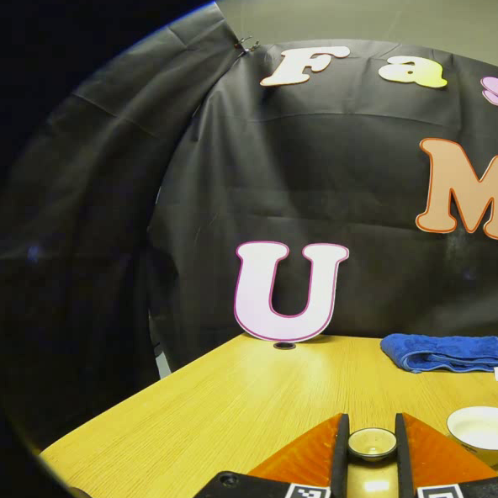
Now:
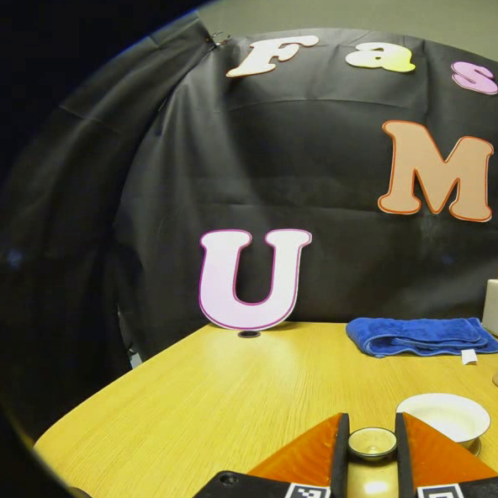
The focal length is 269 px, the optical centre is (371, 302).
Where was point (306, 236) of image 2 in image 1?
[343, 252]
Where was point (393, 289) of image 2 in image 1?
[427, 306]
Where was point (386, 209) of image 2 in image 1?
[423, 227]
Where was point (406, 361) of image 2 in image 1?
[442, 376]
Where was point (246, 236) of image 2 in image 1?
[283, 249]
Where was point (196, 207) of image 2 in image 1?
[233, 217]
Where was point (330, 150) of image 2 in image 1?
[368, 166]
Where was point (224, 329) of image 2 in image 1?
[259, 340]
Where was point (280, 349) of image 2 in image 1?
[316, 362]
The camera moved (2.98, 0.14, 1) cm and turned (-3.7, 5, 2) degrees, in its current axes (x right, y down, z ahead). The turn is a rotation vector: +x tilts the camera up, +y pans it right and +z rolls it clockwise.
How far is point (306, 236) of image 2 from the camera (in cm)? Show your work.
Match in image 1: (343, 252)
Lens distortion: too large to triangulate
Estimated depth: about 65.6 cm
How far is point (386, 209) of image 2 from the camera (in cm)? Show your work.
Match in image 1: (423, 227)
Lens distortion: too large to triangulate
Estimated depth: about 66.6 cm
